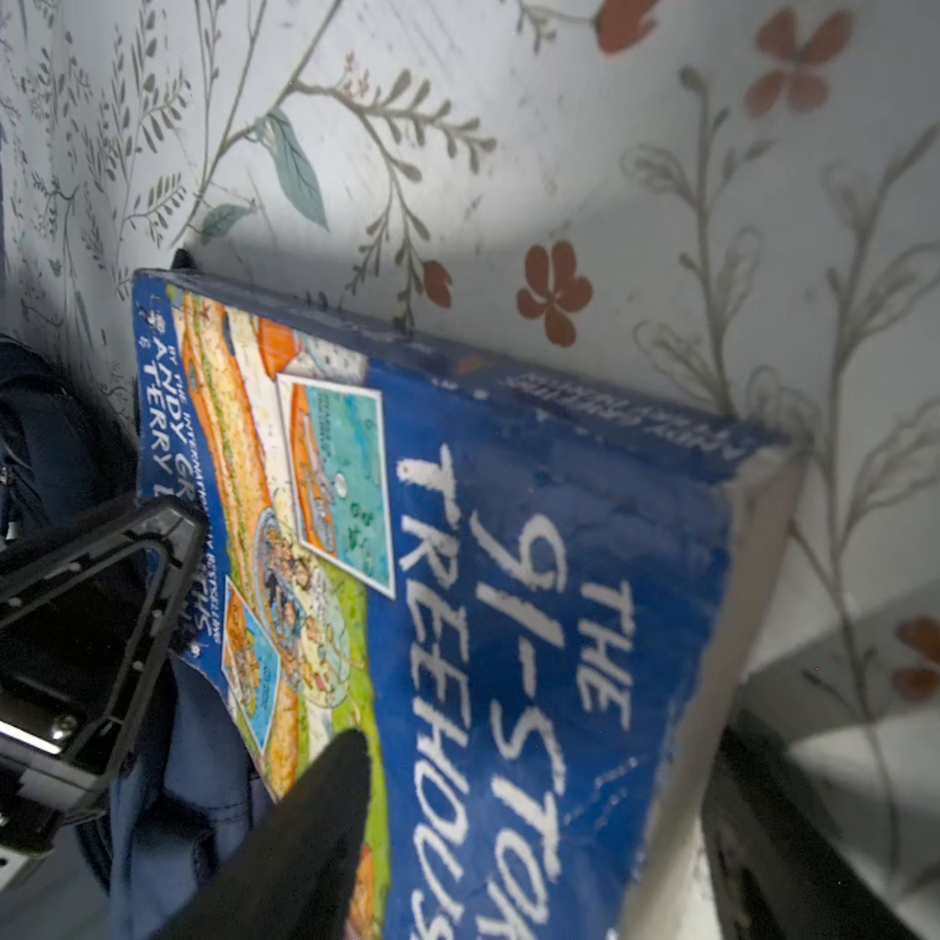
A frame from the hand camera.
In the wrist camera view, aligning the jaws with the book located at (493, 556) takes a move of 0.2 inches to the left and 1.5 inches up.
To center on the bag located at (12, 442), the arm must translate left.
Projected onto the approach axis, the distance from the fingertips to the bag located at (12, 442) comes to 7.7 inches.
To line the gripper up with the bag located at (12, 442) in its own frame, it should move 10.9 inches to the left and 1.3 inches down.
